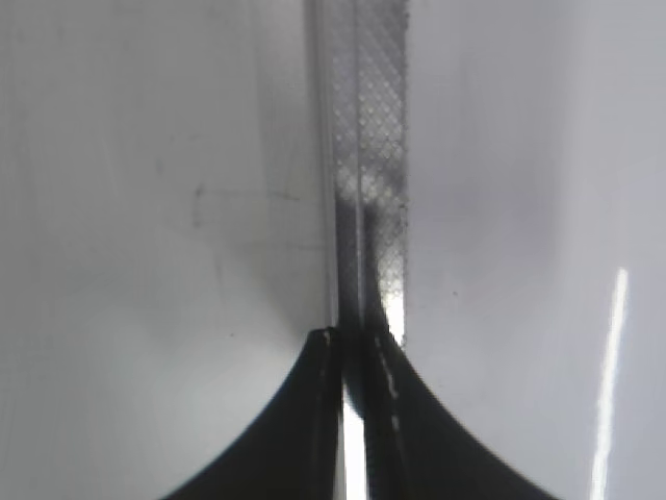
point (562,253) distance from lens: 121 millimeters.
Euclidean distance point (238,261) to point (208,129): 30 millimeters.
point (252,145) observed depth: 108 millimeters.
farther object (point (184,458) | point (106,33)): Point (184,458).
